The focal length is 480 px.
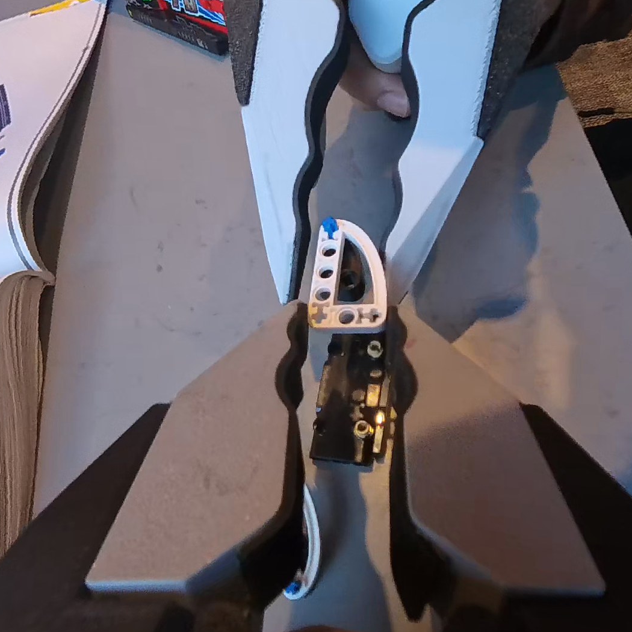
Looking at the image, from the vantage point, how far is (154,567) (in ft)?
0.212

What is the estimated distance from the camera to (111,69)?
34.2 centimetres

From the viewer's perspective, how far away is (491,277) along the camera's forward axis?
0.202 m

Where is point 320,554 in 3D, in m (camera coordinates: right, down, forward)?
(0.002, 0.079, 0.154)

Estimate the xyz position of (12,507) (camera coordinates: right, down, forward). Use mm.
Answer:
(-116, 75, 192)

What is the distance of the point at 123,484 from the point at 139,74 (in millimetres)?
320

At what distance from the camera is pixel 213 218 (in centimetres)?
25.6

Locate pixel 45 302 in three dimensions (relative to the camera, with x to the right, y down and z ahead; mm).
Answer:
(-134, -5, 256)

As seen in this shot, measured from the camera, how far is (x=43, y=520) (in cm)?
7.3

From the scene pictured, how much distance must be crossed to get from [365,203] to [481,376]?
0.154 m

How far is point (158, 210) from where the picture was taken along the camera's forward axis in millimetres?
268

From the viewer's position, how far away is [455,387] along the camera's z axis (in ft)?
0.315

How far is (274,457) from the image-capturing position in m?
0.081

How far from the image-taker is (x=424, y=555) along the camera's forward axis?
6.6 cm
